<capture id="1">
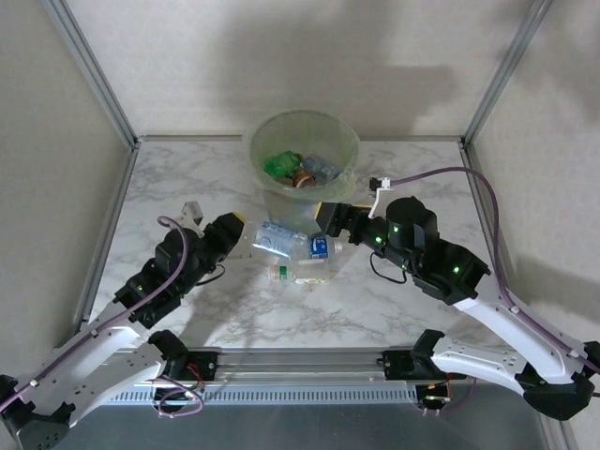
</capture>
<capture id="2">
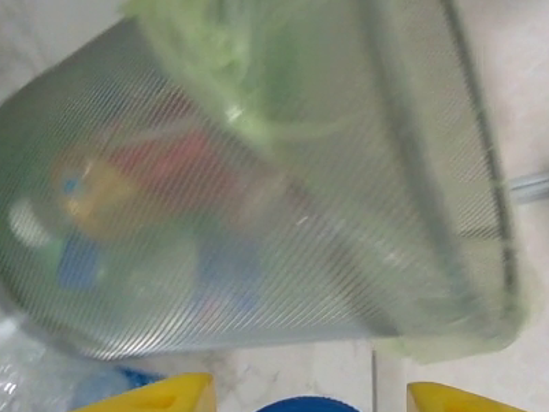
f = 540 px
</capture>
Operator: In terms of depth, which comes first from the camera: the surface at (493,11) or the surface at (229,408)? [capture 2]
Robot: surface at (229,408)
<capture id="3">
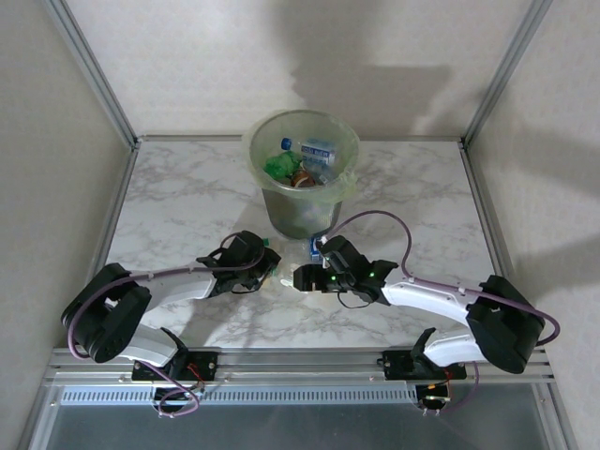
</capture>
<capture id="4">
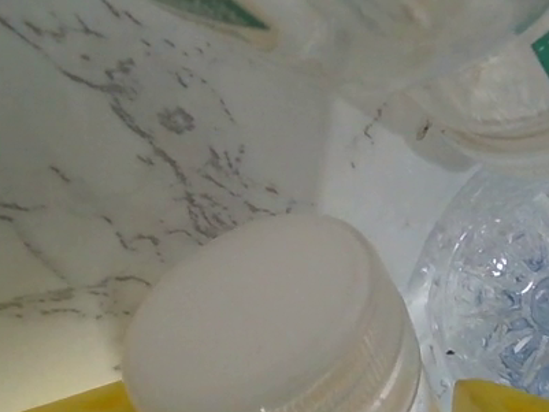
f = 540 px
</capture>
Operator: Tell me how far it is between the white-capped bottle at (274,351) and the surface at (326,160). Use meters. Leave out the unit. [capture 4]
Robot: 0.045
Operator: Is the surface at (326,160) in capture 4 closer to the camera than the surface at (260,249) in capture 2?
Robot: Yes
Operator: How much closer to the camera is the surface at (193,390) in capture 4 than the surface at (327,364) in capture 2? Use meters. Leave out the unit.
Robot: 0.623
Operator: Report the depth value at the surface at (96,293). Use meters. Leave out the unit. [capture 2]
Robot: 0.299
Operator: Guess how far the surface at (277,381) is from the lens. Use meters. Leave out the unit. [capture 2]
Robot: 0.583
